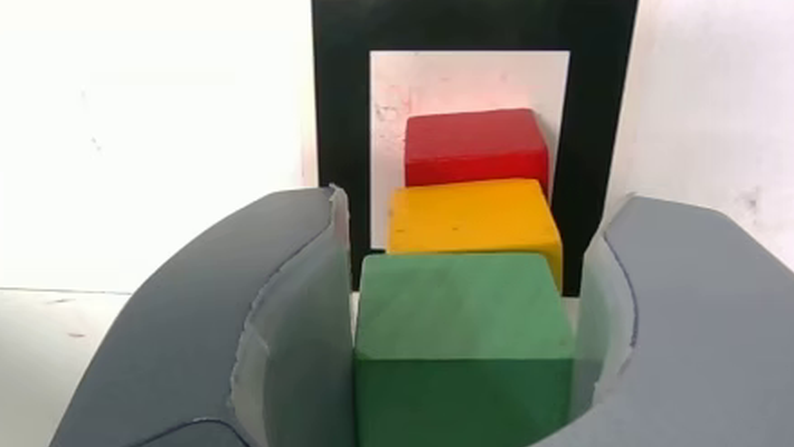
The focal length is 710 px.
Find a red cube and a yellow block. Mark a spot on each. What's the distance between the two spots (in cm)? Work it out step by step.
Red cube: pixel (478, 145), depth ≈ 20.1 cm
Yellow block: pixel (485, 214), depth ≈ 17.9 cm
Difference in the image plane ≈ 2.1 cm
Depth difference = 20.1 - 17.9 = 2.2 cm
Straight-line distance = sqrt(difference in the image plane^2 + depth difference^2) = sqrt(2.1^2 + 2.2^2) = 3.0 cm
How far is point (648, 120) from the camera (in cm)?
22.3
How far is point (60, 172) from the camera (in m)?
0.250
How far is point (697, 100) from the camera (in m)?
0.219
